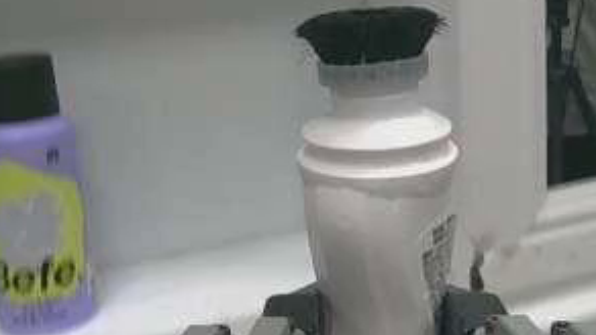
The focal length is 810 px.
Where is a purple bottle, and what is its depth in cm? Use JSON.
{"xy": [25, 148], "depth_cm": 32.1}
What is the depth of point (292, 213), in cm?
45.6
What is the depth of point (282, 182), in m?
0.449
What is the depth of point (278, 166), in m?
0.446
